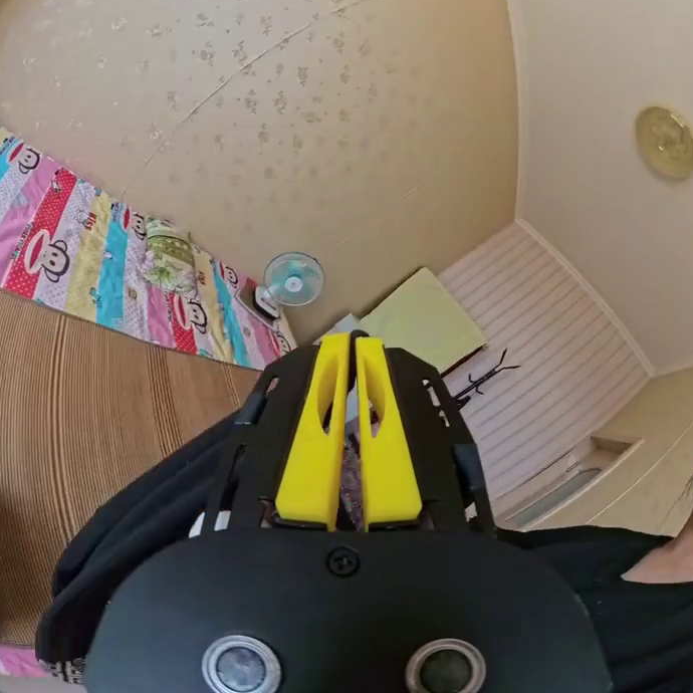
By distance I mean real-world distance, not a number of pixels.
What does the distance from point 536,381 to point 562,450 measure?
0.74m

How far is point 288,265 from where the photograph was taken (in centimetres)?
167.2

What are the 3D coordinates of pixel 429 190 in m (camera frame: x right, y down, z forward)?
(0.661, -1.258, 2.009)

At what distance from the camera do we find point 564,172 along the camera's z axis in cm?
164.6

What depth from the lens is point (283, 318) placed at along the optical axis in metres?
2.02

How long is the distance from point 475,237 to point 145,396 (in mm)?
3314

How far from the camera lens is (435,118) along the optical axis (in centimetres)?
145.3

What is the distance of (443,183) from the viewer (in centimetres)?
200.3

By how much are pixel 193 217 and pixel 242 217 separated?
0.30 m

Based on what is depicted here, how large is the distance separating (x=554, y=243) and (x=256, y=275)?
121.53 inches

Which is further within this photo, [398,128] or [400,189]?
[400,189]

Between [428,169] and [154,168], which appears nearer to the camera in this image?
[154,168]

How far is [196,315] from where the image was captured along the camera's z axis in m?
1.20

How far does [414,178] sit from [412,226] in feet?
1.61

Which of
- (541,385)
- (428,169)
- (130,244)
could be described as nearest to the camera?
(130,244)

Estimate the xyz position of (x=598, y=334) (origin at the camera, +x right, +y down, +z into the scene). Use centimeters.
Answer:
(260.9, -10.8, 221.9)

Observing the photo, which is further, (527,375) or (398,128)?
(527,375)

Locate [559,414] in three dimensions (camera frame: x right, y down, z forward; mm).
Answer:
(2063, 670, 2220)

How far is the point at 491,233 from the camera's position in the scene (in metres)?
2.94

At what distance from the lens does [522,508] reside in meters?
2.01

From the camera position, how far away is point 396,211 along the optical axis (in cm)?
206.6

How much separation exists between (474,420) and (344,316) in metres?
1.68

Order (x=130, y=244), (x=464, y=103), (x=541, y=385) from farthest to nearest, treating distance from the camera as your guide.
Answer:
(x=541, y=385)
(x=464, y=103)
(x=130, y=244)
